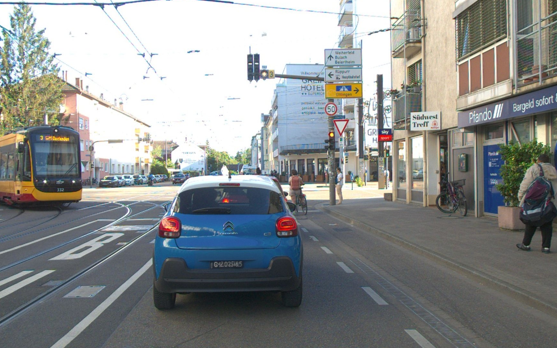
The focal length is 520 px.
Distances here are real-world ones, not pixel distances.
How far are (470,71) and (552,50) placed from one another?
2673 millimetres

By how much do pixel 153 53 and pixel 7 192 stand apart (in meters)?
11.8

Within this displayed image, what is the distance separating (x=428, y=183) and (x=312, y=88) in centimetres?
5660

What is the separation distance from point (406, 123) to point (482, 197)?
528cm

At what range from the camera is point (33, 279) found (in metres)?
7.56

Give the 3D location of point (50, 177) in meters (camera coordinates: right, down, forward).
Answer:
(-9.66, 0.14, 22.16)

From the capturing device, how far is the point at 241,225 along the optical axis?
18.3ft

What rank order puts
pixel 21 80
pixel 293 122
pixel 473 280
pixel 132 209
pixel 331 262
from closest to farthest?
pixel 473 280 < pixel 331 262 < pixel 132 209 < pixel 21 80 < pixel 293 122

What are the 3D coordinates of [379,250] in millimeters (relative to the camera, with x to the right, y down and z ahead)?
(1996, 1449, 10287)

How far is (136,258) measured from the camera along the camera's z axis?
30.8 feet

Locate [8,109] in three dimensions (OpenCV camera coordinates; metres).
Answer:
(-28.59, -6.50, 55.39)

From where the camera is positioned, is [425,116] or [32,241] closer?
[32,241]

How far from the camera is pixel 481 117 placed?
1354 centimetres

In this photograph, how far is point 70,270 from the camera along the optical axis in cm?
833

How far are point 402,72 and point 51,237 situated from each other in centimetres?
1503

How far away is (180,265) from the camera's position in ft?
17.9

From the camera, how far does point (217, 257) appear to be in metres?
5.52

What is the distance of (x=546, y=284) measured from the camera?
6.49 meters

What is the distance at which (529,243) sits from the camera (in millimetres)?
8755

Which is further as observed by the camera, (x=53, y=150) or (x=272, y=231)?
(x=53, y=150)

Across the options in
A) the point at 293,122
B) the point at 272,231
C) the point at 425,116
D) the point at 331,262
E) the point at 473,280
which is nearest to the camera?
the point at 272,231

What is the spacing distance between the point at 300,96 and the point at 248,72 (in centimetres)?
5173

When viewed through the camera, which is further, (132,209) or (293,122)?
(293,122)
